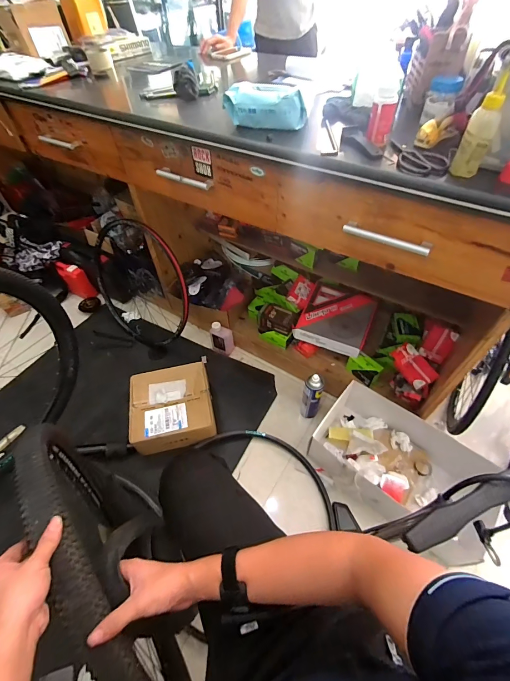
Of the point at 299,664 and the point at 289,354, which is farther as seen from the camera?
the point at 289,354

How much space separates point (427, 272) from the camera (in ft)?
2.306

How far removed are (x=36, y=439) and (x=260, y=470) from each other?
2.413 ft

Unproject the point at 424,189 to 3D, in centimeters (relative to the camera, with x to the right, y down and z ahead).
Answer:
(31.6, -28.2, 59.3)

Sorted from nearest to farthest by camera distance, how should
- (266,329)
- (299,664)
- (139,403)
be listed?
(299,664) < (139,403) < (266,329)

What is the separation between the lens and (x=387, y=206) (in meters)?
0.646

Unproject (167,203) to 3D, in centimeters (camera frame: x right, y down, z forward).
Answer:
(-37.9, -59.1, 137.3)

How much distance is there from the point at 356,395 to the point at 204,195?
2.840 feet

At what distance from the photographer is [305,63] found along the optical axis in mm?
999

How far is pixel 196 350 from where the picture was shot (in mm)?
1483

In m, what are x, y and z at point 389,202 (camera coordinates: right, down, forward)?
(0.272, -0.277, 0.639)

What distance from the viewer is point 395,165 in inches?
23.98

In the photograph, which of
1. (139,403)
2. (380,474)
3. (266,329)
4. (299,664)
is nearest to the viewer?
(299,664)

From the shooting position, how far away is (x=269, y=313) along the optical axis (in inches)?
50.28

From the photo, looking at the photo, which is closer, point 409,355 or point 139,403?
point 409,355

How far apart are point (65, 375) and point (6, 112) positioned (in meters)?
1.073

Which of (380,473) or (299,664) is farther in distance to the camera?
(380,473)

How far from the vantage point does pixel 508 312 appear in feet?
2.202

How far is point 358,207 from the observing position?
68.6cm

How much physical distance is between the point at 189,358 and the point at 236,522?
3.305ft

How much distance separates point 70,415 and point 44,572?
101.6 centimetres

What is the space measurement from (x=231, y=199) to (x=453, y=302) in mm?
739

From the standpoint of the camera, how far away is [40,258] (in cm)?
163.1
